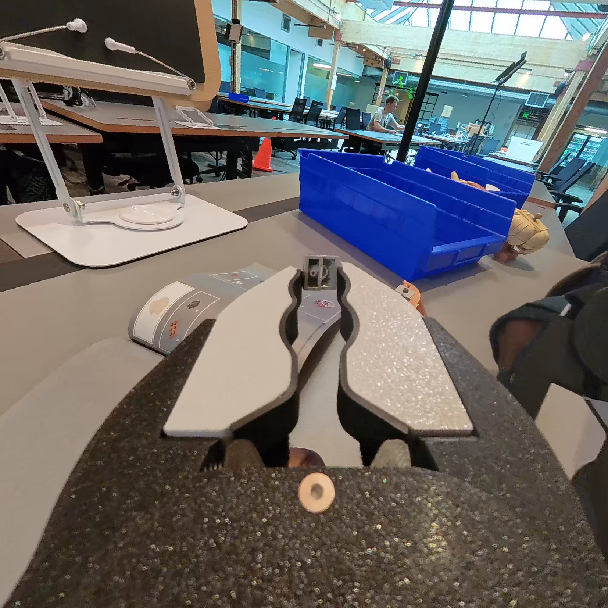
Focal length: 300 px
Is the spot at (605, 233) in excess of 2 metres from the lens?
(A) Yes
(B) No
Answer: (B)
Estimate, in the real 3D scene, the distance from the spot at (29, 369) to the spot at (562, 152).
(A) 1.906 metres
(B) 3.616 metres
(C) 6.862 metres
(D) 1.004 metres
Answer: (C)
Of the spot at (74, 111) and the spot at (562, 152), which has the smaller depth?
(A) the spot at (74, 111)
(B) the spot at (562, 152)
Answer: (A)
